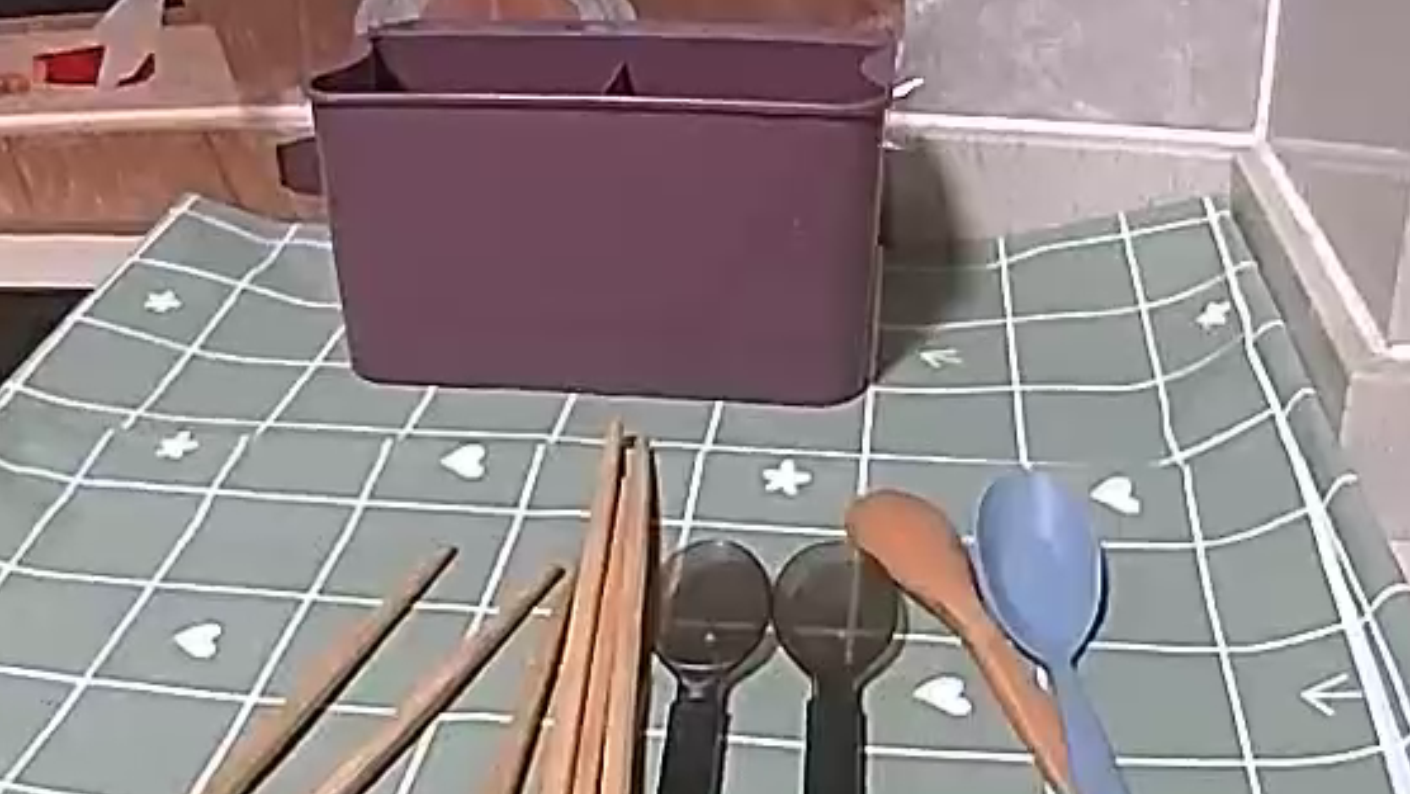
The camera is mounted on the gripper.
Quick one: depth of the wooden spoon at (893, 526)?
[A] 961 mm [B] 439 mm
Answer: [B]
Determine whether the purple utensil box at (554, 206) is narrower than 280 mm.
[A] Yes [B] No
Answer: [A]
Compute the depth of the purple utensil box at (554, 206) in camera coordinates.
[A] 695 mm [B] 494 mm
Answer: [B]
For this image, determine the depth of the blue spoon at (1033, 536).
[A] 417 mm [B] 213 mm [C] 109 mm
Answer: [A]
